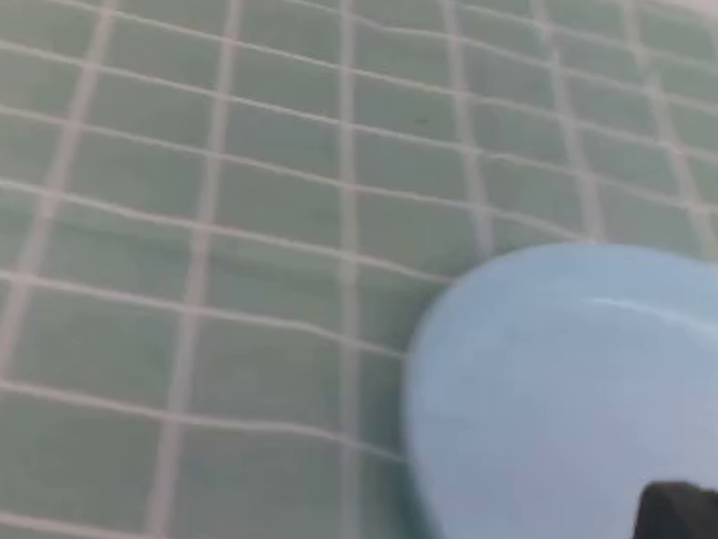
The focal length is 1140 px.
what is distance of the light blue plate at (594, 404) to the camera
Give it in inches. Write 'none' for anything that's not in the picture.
13.7 inches
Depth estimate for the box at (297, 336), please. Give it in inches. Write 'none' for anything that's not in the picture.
none
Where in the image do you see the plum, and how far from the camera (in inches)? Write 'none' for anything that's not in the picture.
none
